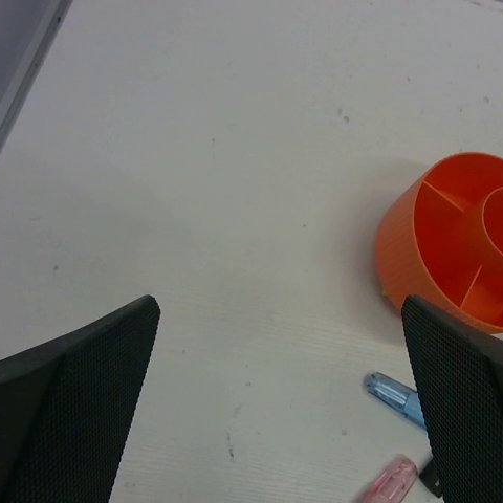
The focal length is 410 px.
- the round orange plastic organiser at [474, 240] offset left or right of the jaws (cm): 14 right
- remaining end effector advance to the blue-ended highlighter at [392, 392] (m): 0.07
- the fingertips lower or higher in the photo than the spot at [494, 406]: higher
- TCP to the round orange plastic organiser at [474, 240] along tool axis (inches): 5
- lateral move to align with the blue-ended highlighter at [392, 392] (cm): 9 right
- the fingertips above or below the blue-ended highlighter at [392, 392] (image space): above
